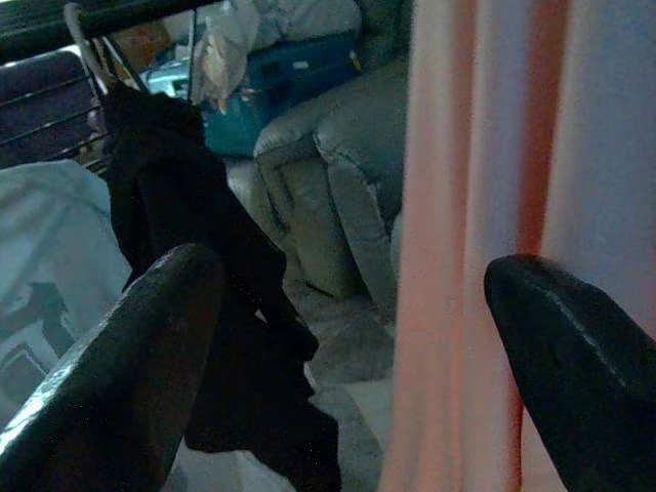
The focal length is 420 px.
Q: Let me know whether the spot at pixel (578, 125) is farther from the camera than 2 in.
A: Yes.
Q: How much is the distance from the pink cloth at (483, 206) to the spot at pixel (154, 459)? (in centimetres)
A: About 8.6 cm, straight-line.
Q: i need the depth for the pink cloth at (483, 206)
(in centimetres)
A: It's 10.0 cm away.
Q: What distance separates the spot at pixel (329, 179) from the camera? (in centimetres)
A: Approximately 86.4 cm.
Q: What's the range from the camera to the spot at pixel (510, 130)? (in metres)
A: I'd estimate 0.091 m.
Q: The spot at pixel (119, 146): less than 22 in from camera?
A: Yes.
